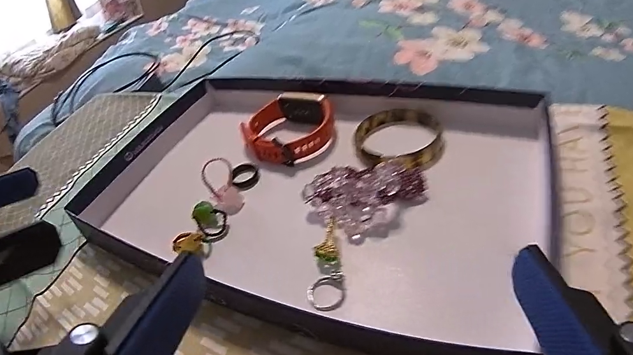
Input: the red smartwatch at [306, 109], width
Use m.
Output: 0.069 m
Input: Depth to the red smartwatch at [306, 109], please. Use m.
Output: 0.302 m
